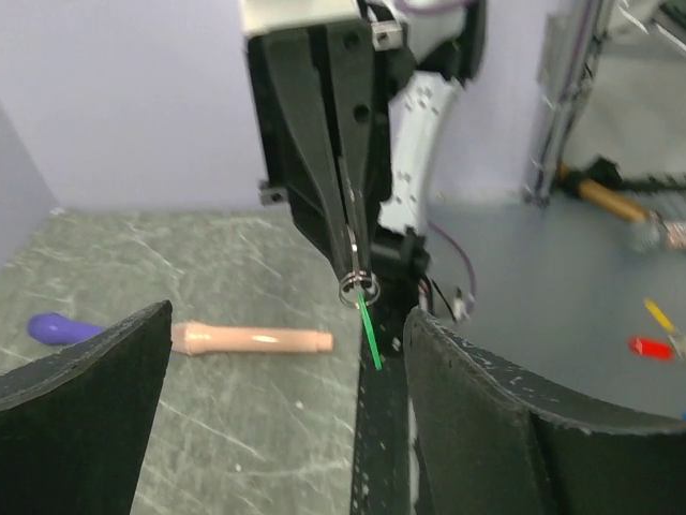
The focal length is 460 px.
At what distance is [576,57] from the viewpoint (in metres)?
0.710

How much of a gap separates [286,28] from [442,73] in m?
0.395

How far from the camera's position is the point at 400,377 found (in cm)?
61.5

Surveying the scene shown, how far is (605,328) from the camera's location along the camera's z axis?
657 mm

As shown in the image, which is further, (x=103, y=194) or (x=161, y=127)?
(x=103, y=194)

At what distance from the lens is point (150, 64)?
778 millimetres

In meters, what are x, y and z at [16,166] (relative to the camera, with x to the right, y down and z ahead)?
(-0.660, -0.183, 0.879)

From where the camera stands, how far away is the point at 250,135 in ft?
2.814

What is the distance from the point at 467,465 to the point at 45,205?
110.8cm

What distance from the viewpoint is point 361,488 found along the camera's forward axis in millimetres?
512

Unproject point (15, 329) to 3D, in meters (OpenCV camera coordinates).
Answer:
(-0.543, 0.120, 0.719)

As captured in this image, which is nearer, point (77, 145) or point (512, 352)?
point (512, 352)

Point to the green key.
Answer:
(371, 336)

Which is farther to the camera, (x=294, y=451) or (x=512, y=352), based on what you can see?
(x=512, y=352)

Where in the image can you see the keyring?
[359, 288]

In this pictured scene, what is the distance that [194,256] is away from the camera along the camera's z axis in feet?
2.718

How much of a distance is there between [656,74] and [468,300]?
0.580 meters

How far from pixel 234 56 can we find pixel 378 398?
23.16 inches

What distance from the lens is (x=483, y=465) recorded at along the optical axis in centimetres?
8.4
